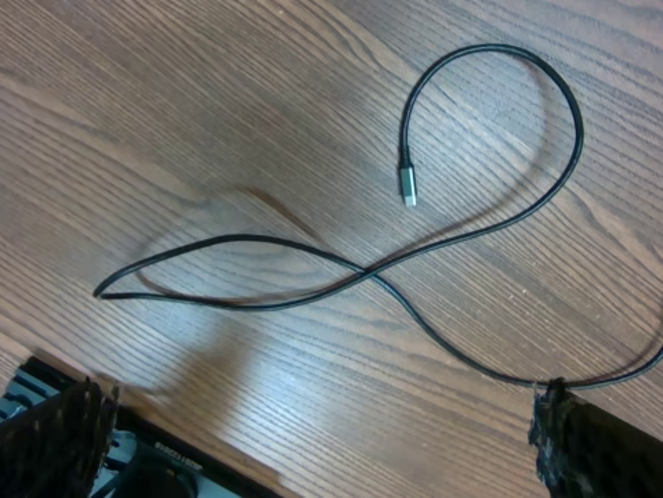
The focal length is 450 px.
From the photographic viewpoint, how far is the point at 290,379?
1.268ft

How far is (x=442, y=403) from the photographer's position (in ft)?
1.277

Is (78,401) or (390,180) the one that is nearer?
(78,401)

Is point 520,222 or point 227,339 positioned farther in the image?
point 227,339

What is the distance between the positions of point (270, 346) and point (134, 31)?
10.16 inches

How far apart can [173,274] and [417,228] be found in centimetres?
19.8

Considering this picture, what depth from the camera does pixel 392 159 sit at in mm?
331

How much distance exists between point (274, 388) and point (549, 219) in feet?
0.863

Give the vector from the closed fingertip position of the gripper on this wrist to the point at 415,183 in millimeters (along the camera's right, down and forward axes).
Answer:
(63, -82, 236)

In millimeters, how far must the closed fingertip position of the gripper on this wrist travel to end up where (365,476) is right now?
366

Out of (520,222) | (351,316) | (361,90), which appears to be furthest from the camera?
(351,316)

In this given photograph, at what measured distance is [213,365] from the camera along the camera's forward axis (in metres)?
0.385

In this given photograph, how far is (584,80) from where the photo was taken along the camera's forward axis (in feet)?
1.024

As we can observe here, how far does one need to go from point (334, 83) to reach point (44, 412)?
0.286 m

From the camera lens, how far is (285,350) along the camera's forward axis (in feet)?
1.242

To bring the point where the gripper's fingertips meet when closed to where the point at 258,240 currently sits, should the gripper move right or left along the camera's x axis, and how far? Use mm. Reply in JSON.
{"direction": "left", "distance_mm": 55}

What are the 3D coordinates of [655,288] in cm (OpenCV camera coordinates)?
(25.7, 3.1, 35.4)

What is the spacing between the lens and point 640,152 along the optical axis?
32.5 cm

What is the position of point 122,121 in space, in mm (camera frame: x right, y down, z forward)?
(-154, -94, 328)

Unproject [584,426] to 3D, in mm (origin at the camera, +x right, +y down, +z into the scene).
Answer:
(47, 33, 82)

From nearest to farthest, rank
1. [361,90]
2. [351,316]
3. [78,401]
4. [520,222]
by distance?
[78,401]
[361,90]
[520,222]
[351,316]

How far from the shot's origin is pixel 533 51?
308 mm

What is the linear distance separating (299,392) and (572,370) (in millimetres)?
233

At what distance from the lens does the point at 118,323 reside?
1.231 feet

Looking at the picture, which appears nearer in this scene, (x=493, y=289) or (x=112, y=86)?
(x=112, y=86)

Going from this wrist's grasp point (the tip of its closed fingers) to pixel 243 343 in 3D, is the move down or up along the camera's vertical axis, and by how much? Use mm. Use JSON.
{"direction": "down", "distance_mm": 46}

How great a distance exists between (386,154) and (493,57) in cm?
9.8
